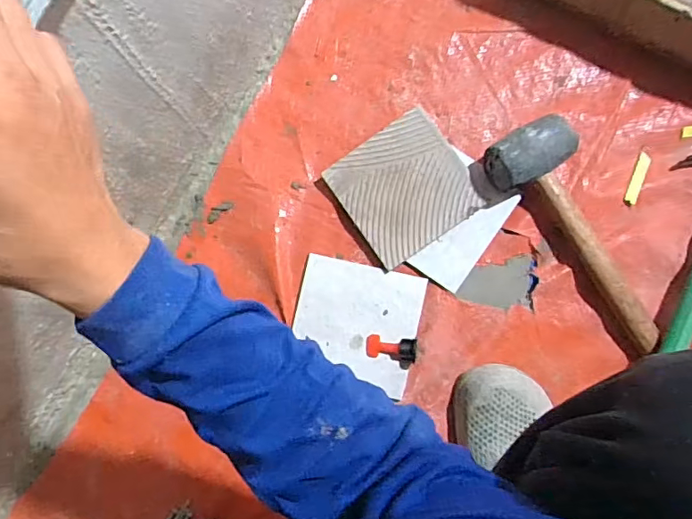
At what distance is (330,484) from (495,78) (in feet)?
1.76

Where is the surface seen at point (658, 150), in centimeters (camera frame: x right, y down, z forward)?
(37.3, -13.1, 62.1)

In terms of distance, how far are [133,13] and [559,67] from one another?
49.1 centimetres

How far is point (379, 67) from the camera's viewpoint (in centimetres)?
66.3

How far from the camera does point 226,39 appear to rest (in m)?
0.58

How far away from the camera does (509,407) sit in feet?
1.86

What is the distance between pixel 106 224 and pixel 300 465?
0.16 metres

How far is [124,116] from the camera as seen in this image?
0.49 m

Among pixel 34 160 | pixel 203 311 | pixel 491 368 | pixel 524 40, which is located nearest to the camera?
pixel 34 160

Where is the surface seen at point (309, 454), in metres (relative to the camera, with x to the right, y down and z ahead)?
(-0.020, 0.108, 0.285)

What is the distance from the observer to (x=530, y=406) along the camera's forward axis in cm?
56.5

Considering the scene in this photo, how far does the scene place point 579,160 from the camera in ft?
2.05

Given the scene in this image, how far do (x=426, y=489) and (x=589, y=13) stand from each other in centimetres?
59.6

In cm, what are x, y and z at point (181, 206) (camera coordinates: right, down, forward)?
(-21.4, -6.9, 66.8)

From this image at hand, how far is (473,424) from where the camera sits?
0.57 m

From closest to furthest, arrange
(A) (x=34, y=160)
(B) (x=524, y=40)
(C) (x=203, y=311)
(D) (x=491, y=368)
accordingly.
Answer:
(A) (x=34, y=160), (C) (x=203, y=311), (D) (x=491, y=368), (B) (x=524, y=40)

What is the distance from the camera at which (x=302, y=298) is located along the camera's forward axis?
2.088 feet

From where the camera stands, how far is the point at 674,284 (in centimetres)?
60.0

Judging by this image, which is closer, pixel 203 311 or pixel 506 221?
pixel 203 311

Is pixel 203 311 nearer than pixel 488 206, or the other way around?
pixel 203 311

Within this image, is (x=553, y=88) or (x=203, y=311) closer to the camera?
(x=203, y=311)

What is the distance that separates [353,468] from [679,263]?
50.3 cm

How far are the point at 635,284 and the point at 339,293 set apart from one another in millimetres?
346
